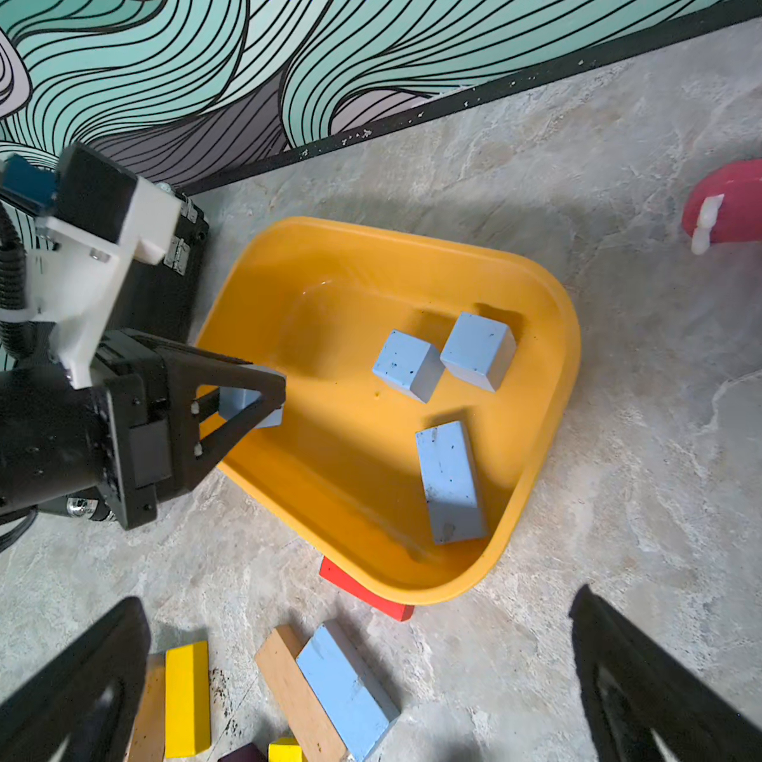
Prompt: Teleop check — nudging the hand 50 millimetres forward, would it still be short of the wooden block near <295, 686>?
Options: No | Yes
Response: Yes

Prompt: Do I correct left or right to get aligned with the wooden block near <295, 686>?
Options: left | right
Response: left

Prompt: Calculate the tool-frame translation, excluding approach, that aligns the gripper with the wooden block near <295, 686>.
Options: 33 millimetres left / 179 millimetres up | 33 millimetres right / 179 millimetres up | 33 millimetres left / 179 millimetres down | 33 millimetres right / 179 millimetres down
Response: 33 millimetres left / 179 millimetres down

